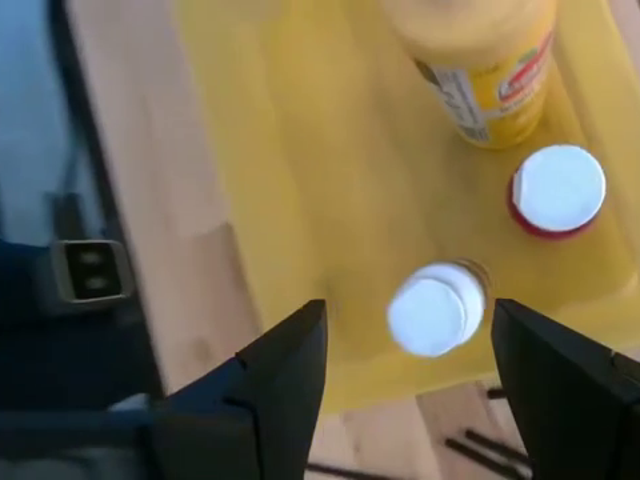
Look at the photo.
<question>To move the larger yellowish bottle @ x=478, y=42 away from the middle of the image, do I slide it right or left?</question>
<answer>right</answer>
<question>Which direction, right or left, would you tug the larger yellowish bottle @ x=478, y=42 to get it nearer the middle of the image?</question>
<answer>left</answer>
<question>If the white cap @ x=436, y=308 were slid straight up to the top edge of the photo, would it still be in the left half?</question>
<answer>no</answer>
